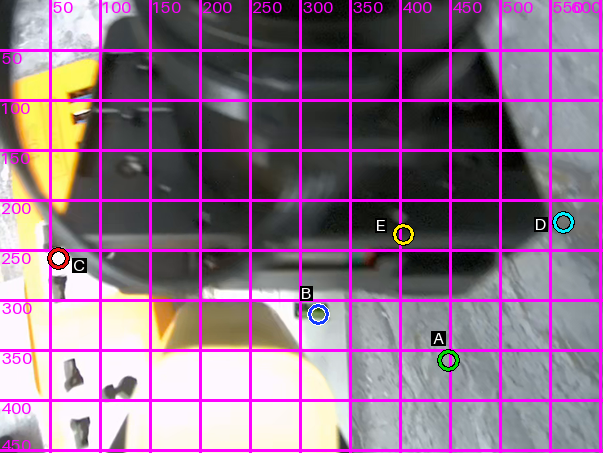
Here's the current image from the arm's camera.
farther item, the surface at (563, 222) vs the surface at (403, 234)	The surface at (563, 222).
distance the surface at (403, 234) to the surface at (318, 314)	11.6 cm.
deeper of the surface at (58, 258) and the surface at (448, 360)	The surface at (448, 360).
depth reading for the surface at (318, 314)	20.4 cm.
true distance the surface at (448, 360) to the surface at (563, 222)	7.8 cm.
